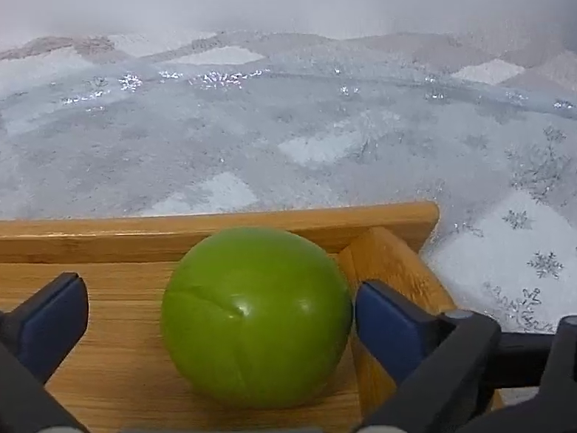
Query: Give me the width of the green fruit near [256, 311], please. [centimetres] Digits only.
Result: 5.6
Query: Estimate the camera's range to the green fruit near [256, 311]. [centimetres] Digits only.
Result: 14.8
